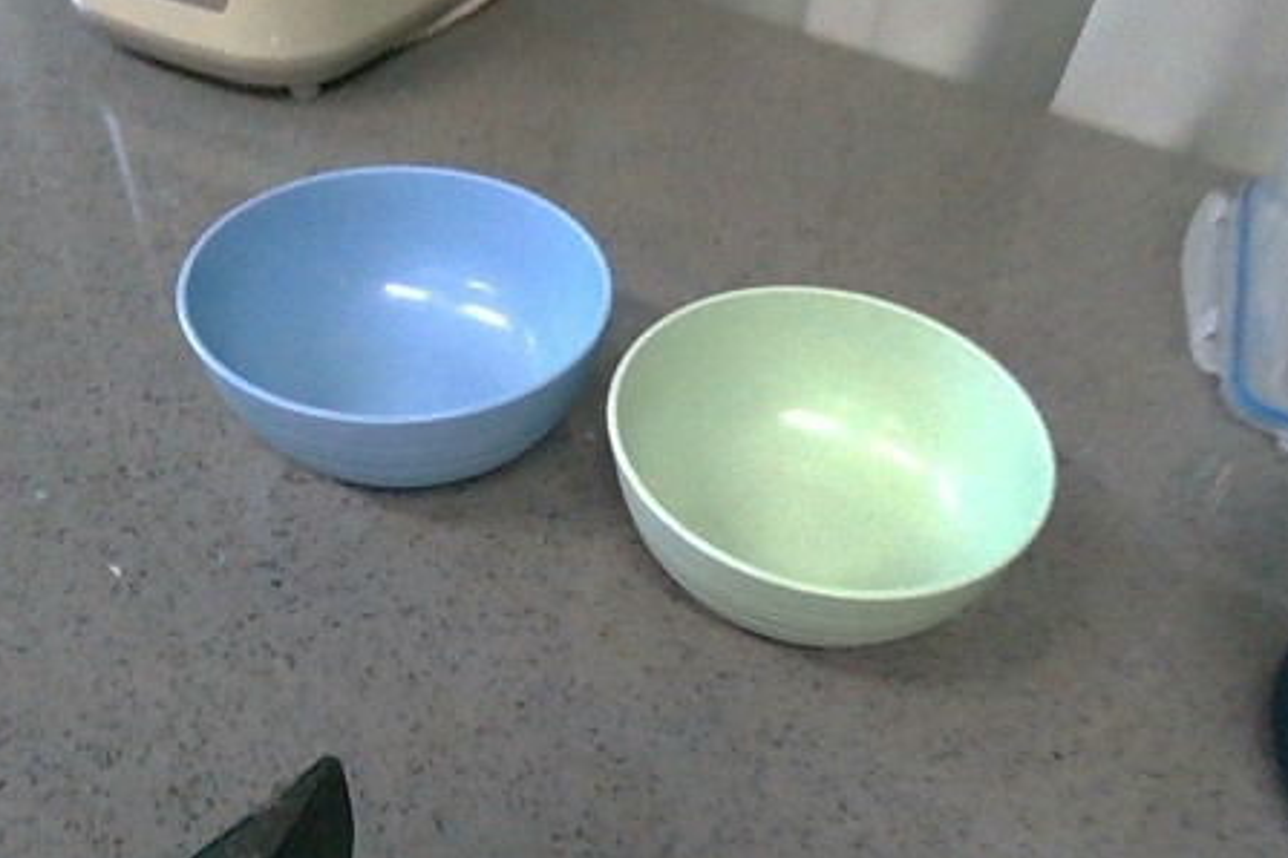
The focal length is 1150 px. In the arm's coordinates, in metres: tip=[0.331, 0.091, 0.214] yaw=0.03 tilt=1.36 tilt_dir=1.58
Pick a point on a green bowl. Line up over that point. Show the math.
Green bowl: pixel (831, 462)
Going straight down, the gripper lands: below the image
Error right in the image ≈ 0.049 m
Error up in the image ≈ 0.253 m
Image right, in the arm's axes = (cos(yaw), sin(yaw)) = (cos(0.03), sin(0.03)) = (1.000, 0.030)
Image up, in the arm's axes = (-sin(yaw), cos(yaw)) = (-0.030, 1.000)
Move = error right · image right + error up · image up = 0.049 · (1.000, 0.030) + 0.253 · (-0.030, 1.000) = (0.041, 0.254) m
Target = tip + move = (0.331, 0.091) + (0.041, 0.254) = (0.372, 0.345) m
Distance to move = √(0.041² + 0.254²) = 0.257 m
Already lined up (within 0.02 m)? 0.257 ≥ 0.02, so no
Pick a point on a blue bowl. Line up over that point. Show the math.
Blue bowl: pixel (393, 318)
Going straight down, the gripper lands: below the image
Error right in the image ≈ -0.110 m
Error up in the image ≈ 0.297 m
Image right, in the arm's axes = (cos(yaw), sin(yaw)) = (cos(0.03), sin(0.03)) = (1.000, 0.030)
Image up, in the arm's axes = (-sin(yaw), cos(yaw)) = (-0.030, 1.000)
Move = error right · image right + error up · image up = -0.110 · (1.000, 0.030) + 0.297 · (-0.030, 1.000) = (-0.119, 0.294) m
Target = tip + move = (0.331, 0.091) + (-0.119, 0.294) = (0.212, 0.385) m
Distance to move = √((-0.119)² + 0.294²) = 0.317 m
Already lined up (within 0.02 m)? 0.317 ≥ 0.02, so no
